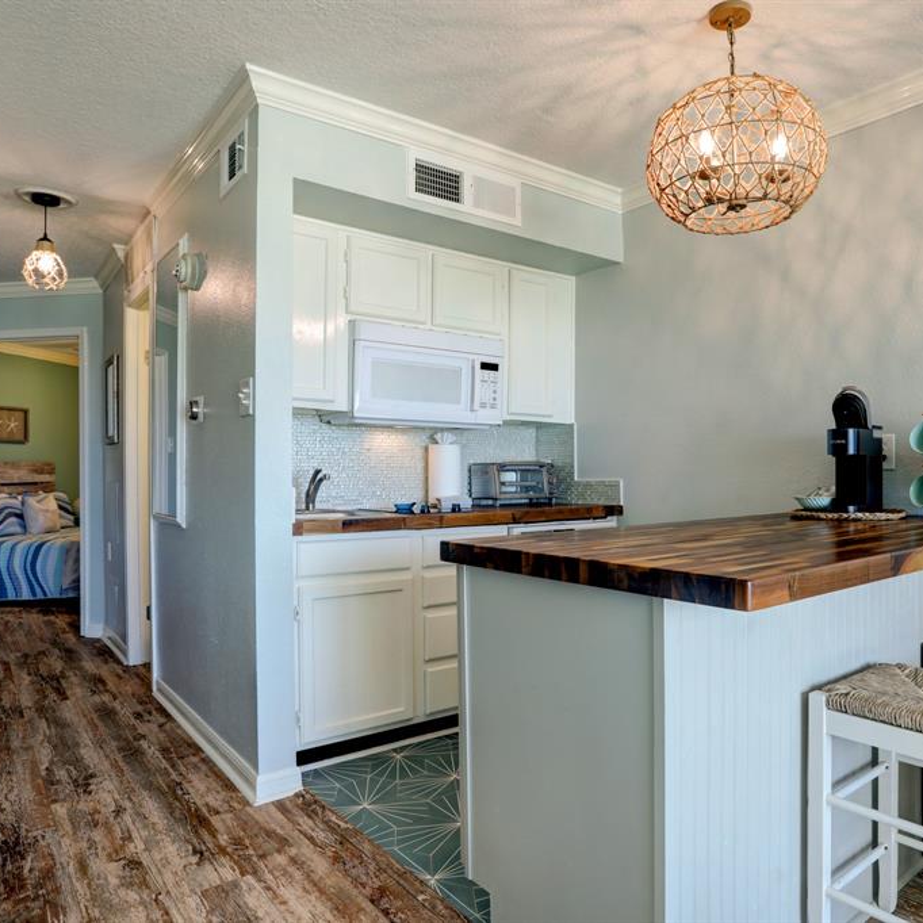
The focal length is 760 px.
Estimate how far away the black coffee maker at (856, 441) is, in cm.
235.3
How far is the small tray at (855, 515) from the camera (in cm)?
229.1
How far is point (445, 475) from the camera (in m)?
3.629
